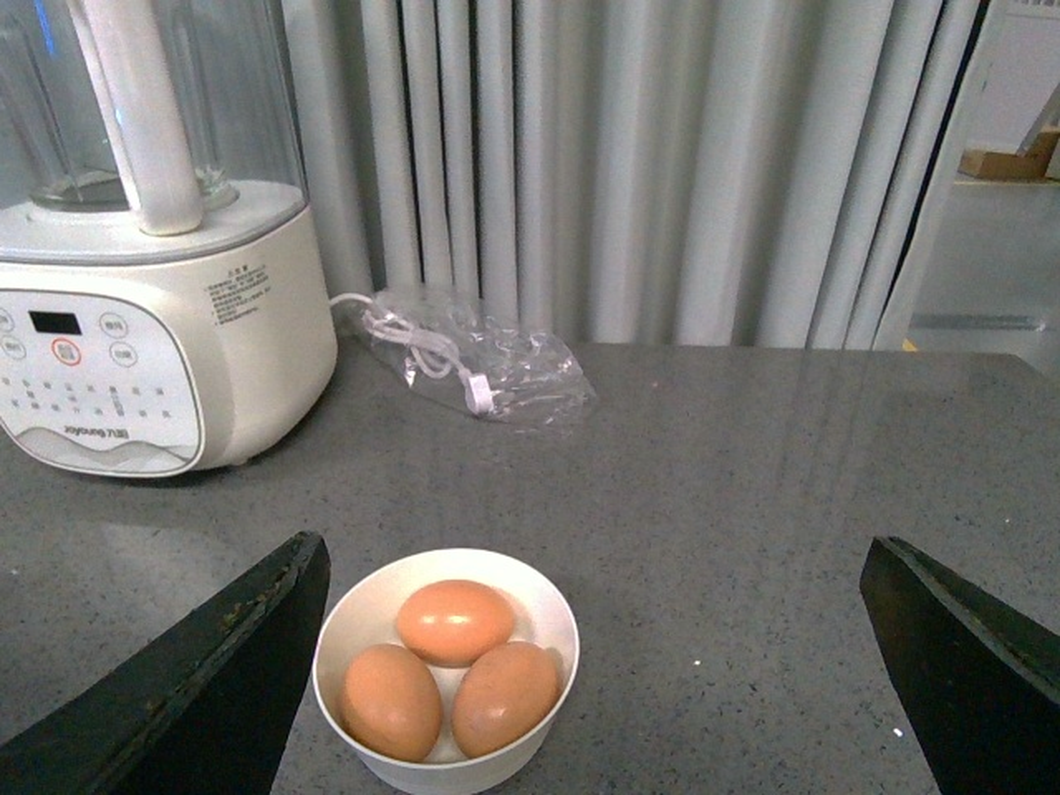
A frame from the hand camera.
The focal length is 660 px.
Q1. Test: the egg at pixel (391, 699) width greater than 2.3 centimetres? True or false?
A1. True

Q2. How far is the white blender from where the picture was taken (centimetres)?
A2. The picture puts the white blender at a depth of 38.8 centimetres.

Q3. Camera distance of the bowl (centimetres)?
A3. Seen from the camera, the bowl lies at a depth of 31.9 centimetres.

